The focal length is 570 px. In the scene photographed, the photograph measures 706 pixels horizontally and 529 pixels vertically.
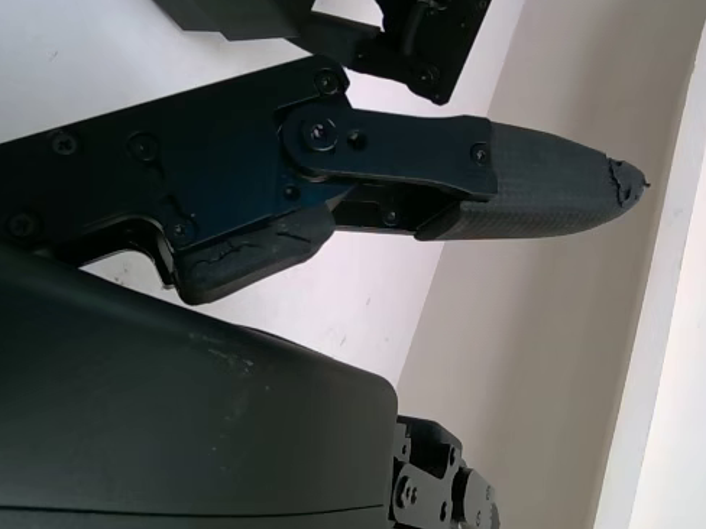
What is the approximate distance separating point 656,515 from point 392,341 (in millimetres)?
355

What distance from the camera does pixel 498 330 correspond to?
2.339ft

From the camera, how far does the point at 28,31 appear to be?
0.614 feet

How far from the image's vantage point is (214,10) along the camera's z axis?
0.709 ft

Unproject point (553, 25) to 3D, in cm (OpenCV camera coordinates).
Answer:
(31.0, -37.1, 85.6)

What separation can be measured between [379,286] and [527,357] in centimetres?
25.0

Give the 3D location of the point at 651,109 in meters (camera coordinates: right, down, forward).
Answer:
(0.427, -0.222, 0.793)

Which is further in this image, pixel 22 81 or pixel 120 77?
pixel 120 77

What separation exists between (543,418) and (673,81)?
1.707 ft

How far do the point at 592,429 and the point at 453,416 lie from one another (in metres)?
0.161

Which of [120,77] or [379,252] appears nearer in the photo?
[120,77]

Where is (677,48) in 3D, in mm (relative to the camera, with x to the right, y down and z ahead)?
(481, -320, 814)

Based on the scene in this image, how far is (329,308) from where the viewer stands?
0.465 meters

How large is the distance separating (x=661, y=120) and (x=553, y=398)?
0.424 meters

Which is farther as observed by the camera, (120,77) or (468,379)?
(468,379)

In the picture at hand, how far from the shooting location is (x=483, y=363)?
706mm

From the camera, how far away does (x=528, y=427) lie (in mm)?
681

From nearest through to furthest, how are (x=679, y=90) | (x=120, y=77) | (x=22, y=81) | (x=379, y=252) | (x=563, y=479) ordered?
(x=22, y=81), (x=120, y=77), (x=379, y=252), (x=563, y=479), (x=679, y=90)

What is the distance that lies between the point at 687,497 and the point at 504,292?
304mm

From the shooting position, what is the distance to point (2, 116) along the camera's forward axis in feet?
0.615

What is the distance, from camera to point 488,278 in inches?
28.78

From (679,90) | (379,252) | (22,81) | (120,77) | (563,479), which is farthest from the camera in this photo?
(679,90)

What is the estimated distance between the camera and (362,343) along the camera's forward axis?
55.3cm
